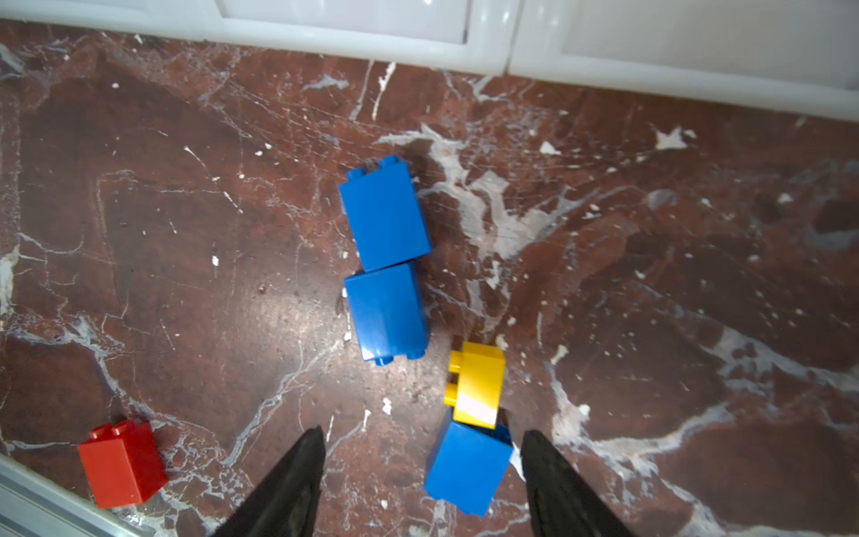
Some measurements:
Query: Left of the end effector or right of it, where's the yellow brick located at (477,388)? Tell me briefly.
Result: Relative to my fingers, the yellow brick located at (477,388) is on my right.
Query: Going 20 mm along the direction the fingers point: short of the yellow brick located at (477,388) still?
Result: yes
